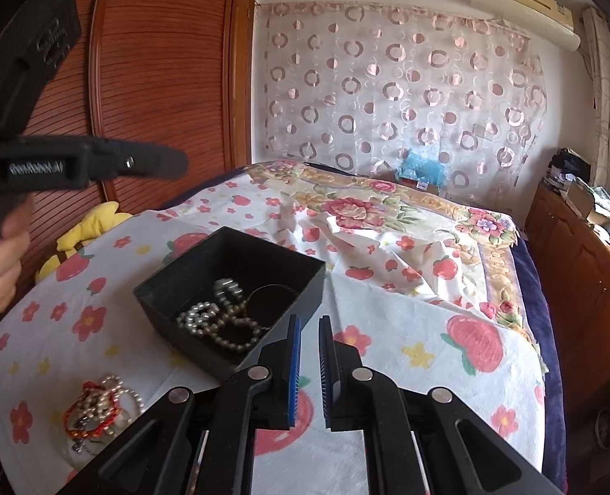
distance from camera to the floral quilt at column 374, row 213, in centimetres?
102.8

depth from camera for the wooden wardrobe at column 153, row 84
Give it in centimetres.
70.1

Identify the one closer to the camera: the point at column 421, row 247 or the black open box at column 186, row 271.
black open box at column 186, row 271

Find the distance between the point at column 256, row 453 and the camera. Give it in centimetres.
13.3

Depth-wise, the point at column 505, row 190 or the point at column 206, row 287: which comes first?
point at column 206, row 287

Which is closer to the camera if you compare the point at column 333, row 224 and the point at column 216, row 295?
point at column 216, row 295

Work out how far the point at column 115, row 298 is from the camera's viewpoint. Give it in centimetres.
24.4

Give an estimate of the distance between the wooden wardrobe at column 153, row 84 and the black open box at column 186, row 271. Give it in centimetres.
92.1

